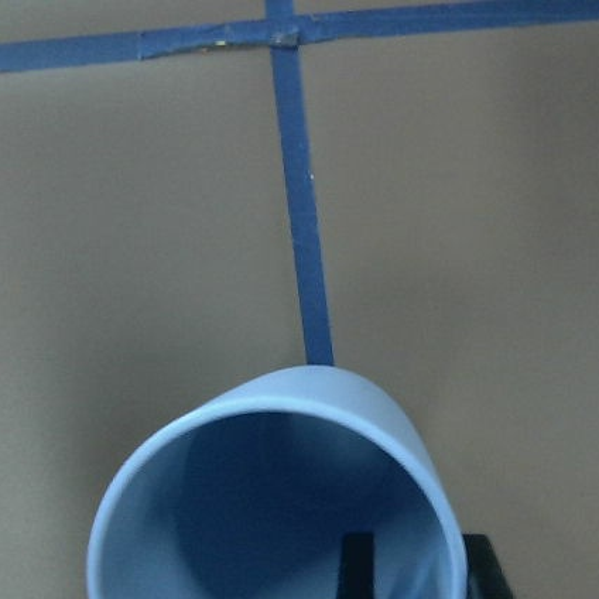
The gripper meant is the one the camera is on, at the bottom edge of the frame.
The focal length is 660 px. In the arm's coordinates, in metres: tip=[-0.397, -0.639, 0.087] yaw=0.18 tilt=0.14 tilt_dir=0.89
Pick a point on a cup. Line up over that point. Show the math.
Cup: pixel (223, 519)
Spot straight below the gripper: (392, 527)
Gap right in the image ≈ -0.051 m
Gap up in the image ≈ 0.005 m
Image right, in the arm's axes = (cos(yaw), sin(yaw)) = (cos(0.18), sin(0.18)) = (0.984, 0.179)
Image up, in the arm's axes = (-sin(yaw), cos(yaw)) = (-0.179, 0.984)
Move = gap right · image right + gap up · image up = -0.051 · (0.984, 0.179) + 0.005 · (-0.179, 0.984) = (-0.051, -0.004) m
Goal = tip + move = (-0.397, -0.639) + (-0.051, -0.004) = (-0.448, -0.643) m
Distance to move = √((-0.051)² + (-0.004)²) = 0.051 m
Lined up before the move (within 0.02 m)? 0.051 ≥ 0.02, so no
